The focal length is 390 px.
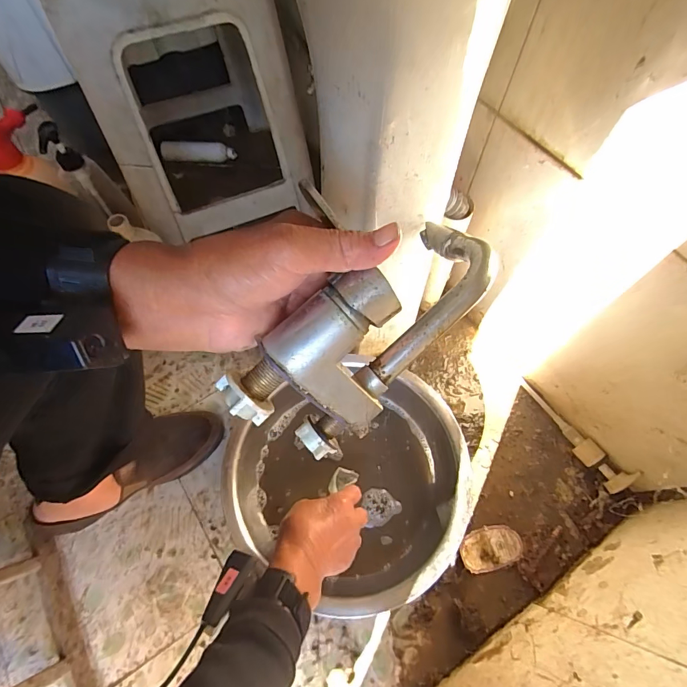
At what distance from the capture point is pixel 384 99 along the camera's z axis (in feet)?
1.002

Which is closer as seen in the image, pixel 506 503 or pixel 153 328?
pixel 153 328

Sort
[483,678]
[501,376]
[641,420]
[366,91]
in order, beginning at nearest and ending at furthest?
[366,91]
[483,678]
[641,420]
[501,376]

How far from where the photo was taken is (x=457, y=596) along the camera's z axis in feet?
1.878

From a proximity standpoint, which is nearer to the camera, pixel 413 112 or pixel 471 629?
pixel 413 112

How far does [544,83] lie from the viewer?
1.397ft

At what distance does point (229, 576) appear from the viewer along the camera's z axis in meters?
0.396

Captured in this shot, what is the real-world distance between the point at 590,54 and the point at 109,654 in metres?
0.933

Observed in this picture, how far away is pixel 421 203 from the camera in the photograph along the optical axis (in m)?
0.413

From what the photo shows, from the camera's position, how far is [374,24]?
261mm

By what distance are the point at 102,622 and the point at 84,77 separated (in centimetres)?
75.8

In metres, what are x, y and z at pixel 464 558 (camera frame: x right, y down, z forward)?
(0.184, 0.326, 0.595)

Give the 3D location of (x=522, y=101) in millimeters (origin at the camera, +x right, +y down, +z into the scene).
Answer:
(209, -282, 456)

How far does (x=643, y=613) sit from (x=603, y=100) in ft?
1.696

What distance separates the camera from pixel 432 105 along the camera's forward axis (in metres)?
0.315

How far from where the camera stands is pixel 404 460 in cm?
63.4

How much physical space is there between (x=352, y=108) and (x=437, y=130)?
0.079 meters

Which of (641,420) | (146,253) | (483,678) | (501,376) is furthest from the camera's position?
(501,376)

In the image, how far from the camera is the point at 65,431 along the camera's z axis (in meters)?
0.425

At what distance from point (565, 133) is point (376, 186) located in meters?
0.235

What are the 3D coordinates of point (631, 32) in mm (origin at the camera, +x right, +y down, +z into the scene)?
(250, -270, 340)

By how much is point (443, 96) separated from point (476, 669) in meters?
0.658

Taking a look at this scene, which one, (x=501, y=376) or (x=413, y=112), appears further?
(x=501, y=376)
